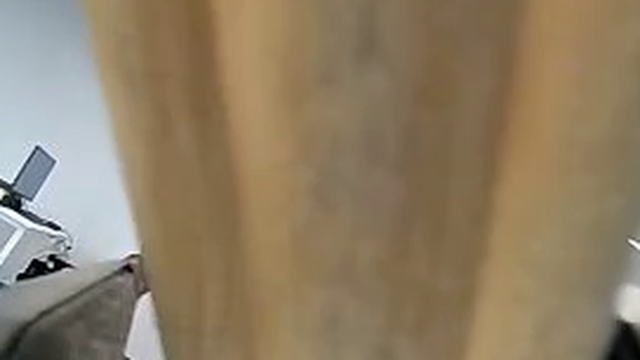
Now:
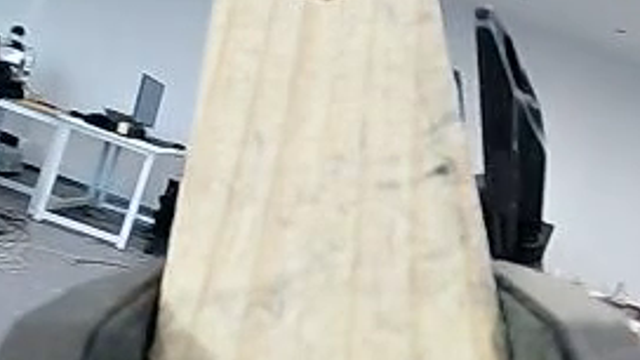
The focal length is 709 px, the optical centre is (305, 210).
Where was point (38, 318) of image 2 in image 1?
on the gripper
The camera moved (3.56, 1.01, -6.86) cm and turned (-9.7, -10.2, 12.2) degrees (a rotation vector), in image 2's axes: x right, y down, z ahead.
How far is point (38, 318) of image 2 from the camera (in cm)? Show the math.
In image 1: it moves with the camera, so can't triangulate
Depth ≈ 7.4 cm
